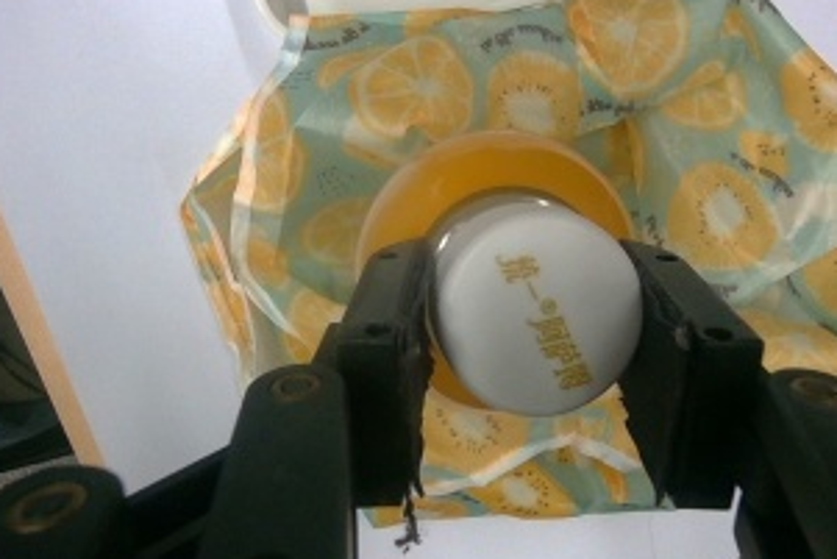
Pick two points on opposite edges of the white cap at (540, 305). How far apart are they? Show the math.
Actual size ≈ 3.1 cm
Edge pixels: (435, 305), (640, 305)
Apparent size = 640 − 435 = 205 px
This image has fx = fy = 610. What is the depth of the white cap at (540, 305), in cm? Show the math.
Distance = focal length × actual size ÷ apparent size = 610 × 3.1 ÷ 205 = 9.2 cm
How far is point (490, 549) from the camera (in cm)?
33.4
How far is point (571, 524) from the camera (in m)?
0.339
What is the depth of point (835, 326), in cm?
23.8
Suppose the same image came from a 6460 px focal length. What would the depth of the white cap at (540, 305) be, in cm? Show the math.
Distance = focal length × actual size ÷ apparent size = 6460 × 3.1 ÷ 205 = 97.7 cm
